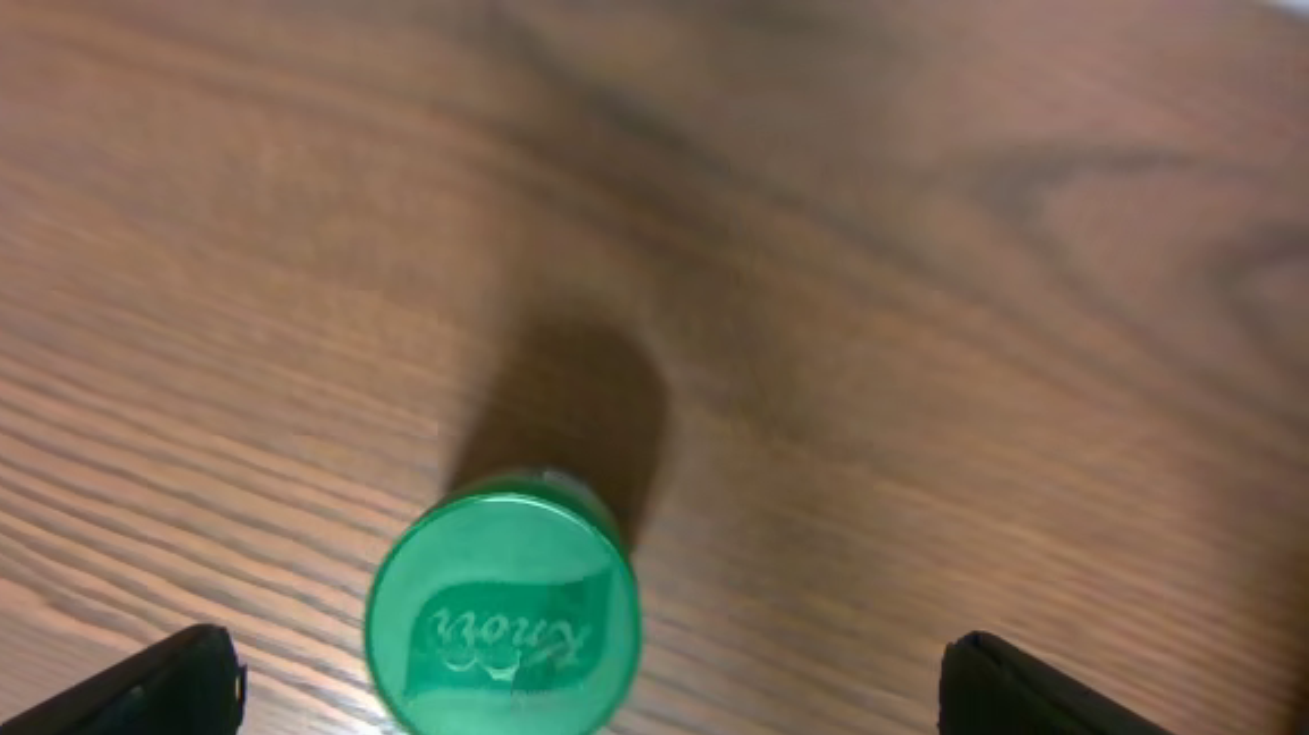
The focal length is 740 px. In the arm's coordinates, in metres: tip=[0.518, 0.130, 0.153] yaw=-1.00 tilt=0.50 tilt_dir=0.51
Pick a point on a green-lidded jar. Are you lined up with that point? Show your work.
Green-lidded jar: pixel (504, 622)
Spot straight below the gripper: (572, 564)
Gap right in the picture ≈ -0.017 m
Gap up in the picture ≈ -0.013 m
Picture right, in the arm's axes = (cos(yaw), sin(yaw)) = (cos(-1.00), sin(-1.00)) = (0.540, -0.841)
Picture up, in the arm's axes = (-sin(yaw), cos(yaw)) = (0.841, 0.540)
Move = gap right × picture right + gap up × picture up = -0.017 × (0.540, -0.841) + (-0.013) × (0.841, 0.540) = (-0.020, 0.007) m
Goal = tip + move = (0.518, 0.130) + (-0.020, 0.007) = (0.498, 0.137) m
Length of the move = √((-0.020)² + 0.007²) = 0.021 m
Lined up (within 0.02 m)? 0.021 ≥ 0.02, so no
